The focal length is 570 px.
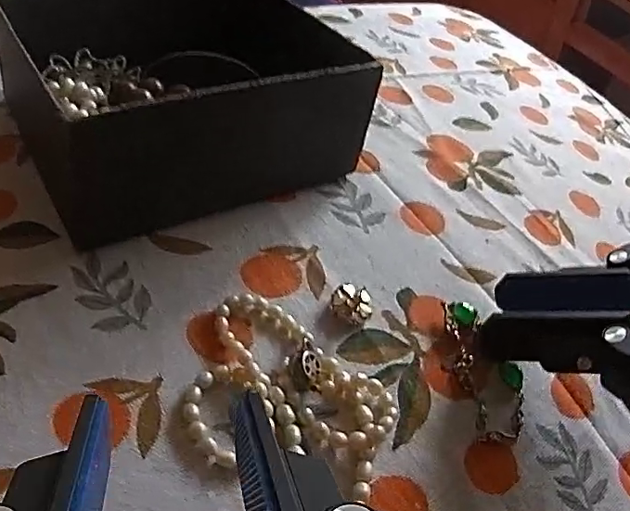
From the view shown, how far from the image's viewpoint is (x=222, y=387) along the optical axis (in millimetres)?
166

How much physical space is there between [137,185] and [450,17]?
380 millimetres

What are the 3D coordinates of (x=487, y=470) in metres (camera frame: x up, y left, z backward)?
(-0.066, -0.057, -0.166)

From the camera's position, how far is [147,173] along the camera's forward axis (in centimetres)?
18.2

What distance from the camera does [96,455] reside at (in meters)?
0.093

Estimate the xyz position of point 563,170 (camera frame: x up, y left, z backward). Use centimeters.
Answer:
(4.9, -14.8, -31.2)

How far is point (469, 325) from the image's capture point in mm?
203

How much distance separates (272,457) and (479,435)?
0.104 meters

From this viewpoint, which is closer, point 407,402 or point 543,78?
point 407,402

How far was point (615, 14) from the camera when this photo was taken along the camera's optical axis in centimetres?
115.0

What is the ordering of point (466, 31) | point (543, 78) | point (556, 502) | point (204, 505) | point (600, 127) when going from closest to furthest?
point (204, 505), point (556, 502), point (600, 127), point (543, 78), point (466, 31)

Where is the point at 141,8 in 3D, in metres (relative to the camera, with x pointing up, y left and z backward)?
(0.126, 0.082, -0.261)

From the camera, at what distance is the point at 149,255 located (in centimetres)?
19.6

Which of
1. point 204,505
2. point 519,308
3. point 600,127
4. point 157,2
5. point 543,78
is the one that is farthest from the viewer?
point 543,78

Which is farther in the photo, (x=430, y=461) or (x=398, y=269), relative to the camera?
(x=398, y=269)

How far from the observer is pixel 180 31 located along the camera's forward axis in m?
0.280

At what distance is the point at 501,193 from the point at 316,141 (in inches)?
4.27

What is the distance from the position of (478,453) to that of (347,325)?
0.062 metres

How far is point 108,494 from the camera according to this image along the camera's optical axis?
0.134m

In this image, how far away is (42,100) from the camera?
6.72 inches

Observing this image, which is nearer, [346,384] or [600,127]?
[346,384]

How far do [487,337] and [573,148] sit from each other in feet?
0.678

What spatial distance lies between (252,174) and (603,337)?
0.137 m
